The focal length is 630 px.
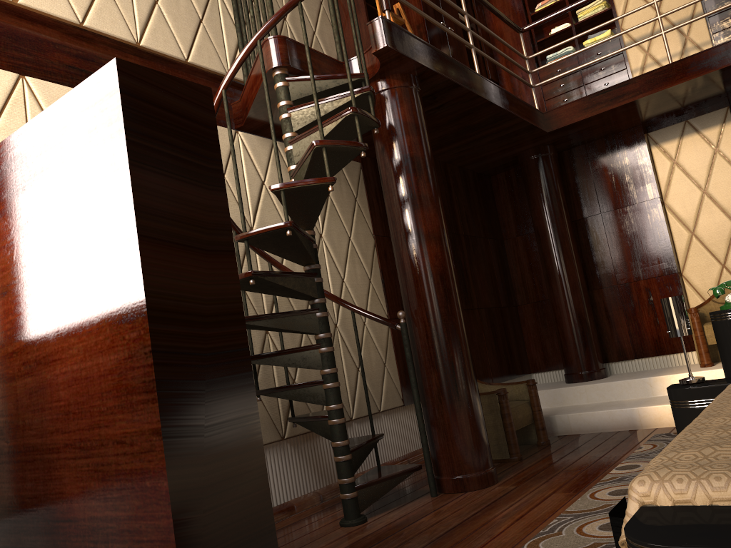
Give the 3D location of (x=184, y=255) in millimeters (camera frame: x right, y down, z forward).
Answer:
(-462, -48, 1618)

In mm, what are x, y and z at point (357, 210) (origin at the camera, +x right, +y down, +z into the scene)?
(-58, -448, 4442)

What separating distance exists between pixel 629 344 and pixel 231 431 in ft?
14.0

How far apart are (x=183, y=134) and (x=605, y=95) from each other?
149 inches

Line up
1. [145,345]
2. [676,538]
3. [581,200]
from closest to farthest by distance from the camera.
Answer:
[676,538] → [145,345] → [581,200]

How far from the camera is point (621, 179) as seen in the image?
516cm

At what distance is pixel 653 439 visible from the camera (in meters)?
3.59

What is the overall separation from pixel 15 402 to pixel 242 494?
79 cm

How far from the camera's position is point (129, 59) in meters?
3.28

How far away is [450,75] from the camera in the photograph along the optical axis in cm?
364

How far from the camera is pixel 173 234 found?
1605 millimetres

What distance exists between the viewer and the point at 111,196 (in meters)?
1.59

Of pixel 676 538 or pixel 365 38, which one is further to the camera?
pixel 365 38

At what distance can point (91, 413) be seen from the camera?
5.33 ft

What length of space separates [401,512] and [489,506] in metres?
0.42

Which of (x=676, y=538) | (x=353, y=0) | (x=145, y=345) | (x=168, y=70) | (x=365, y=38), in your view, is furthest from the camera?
(x=365, y=38)

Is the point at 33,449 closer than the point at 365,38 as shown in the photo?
Yes

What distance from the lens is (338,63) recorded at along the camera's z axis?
11.5 feet

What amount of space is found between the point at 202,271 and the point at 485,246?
4043 mm

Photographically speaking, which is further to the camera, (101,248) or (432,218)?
(432,218)

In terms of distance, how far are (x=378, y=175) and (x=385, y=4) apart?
1620 millimetres

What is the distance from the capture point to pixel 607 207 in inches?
206

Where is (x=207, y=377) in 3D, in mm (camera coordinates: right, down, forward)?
(-397, 261, 1589)
